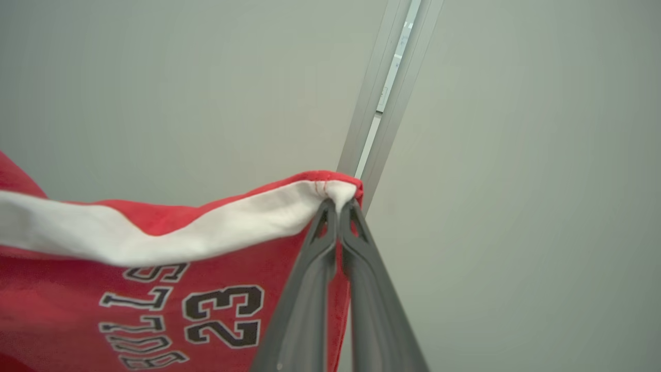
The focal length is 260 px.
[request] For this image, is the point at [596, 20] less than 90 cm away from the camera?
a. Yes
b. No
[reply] a. Yes
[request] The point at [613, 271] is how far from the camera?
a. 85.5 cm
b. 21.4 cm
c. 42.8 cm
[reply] c. 42.8 cm
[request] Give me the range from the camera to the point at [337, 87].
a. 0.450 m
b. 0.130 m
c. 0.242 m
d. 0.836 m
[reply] a. 0.450 m
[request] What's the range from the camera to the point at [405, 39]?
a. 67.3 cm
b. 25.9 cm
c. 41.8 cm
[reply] c. 41.8 cm
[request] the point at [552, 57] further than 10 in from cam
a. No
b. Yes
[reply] b. Yes
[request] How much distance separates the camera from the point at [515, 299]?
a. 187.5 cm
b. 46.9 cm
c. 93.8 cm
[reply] b. 46.9 cm
